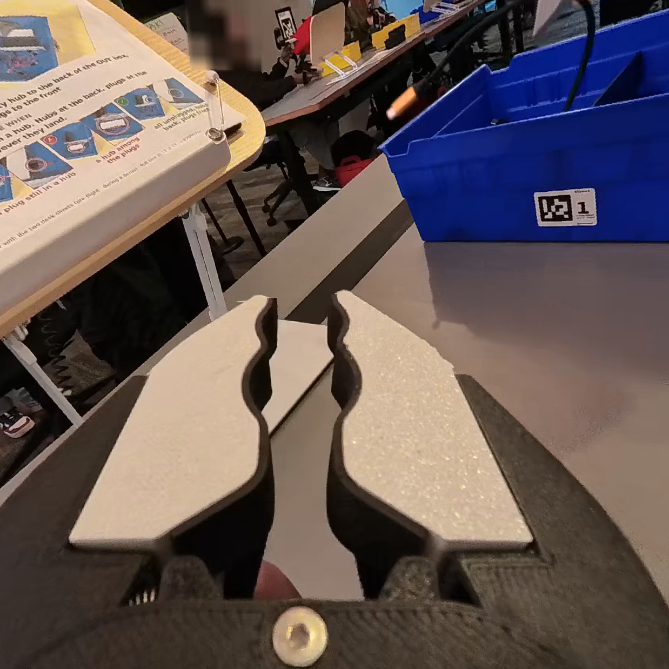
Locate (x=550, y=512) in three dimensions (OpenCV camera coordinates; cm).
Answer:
(3.2, 2.7, 6.9)

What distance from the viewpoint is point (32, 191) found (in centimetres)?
23.2

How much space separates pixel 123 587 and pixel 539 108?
1.826 ft

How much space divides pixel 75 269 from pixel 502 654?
248 millimetres

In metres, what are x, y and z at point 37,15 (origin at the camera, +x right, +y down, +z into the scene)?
(-0.217, -0.231, 0.300)

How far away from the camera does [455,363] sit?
29.7 cm

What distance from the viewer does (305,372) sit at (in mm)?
341

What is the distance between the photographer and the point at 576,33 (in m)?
4.313

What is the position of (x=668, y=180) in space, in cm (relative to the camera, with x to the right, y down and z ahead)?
(20.5, -9.5, 28.7)

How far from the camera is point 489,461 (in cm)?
7.6

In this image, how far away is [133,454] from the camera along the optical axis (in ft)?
0.239

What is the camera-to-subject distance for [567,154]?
308mm

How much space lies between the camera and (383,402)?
0.087 m

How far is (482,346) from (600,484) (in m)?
0.115

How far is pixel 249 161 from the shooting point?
0.313 meters
